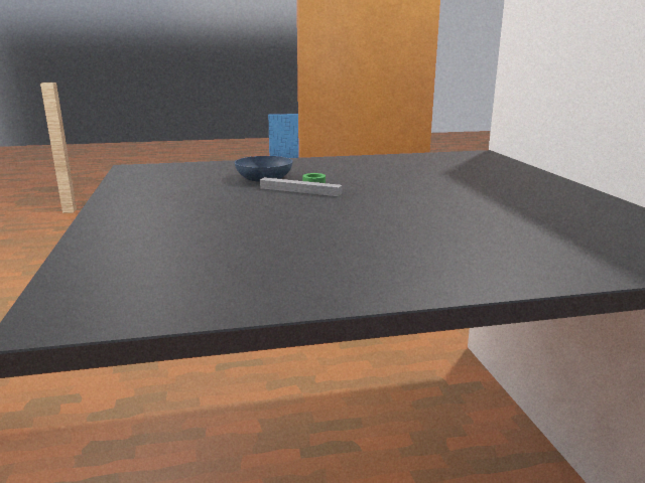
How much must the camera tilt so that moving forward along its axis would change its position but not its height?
Around 20°.
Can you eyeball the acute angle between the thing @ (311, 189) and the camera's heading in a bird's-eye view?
Around 69°.
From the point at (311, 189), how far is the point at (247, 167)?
Around 15.9 centimetres.
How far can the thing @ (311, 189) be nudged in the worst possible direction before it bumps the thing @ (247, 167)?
Around 1.8 centimetres.
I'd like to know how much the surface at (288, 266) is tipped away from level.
Around 0°.
